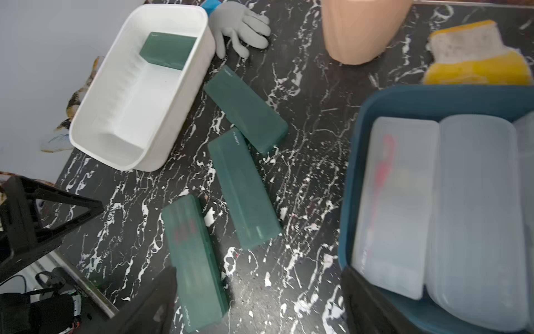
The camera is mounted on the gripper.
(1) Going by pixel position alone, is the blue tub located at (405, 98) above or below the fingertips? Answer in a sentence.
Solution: The blue tub located at (405, 98) appears above the fingertips in the picture.
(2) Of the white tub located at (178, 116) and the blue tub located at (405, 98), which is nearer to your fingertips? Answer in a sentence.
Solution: I'd say the blue tub.
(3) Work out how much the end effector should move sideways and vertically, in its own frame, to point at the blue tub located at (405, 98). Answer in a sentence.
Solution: Shift 18.5 cm right and 5.7 cm up.
